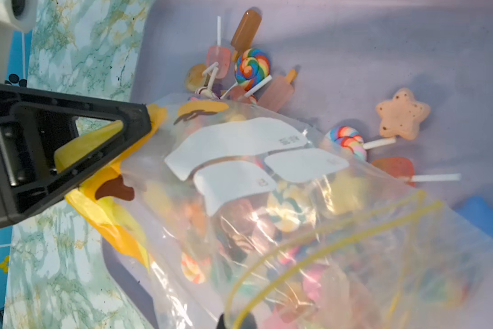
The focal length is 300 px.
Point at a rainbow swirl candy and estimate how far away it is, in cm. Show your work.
Location: (252, 64)
Endpoints: (235, 79), (266, 56)
Size in pixels = √((266 - 235)² + (79 - 56)²) = 39 px
True size ≈ 2.7 cm
Depth = focal length × true size / size in pixels = 300 × 2.7 / 39 = 20.8 cm
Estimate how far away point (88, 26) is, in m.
0.398
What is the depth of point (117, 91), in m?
0.339
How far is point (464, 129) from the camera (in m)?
0.143
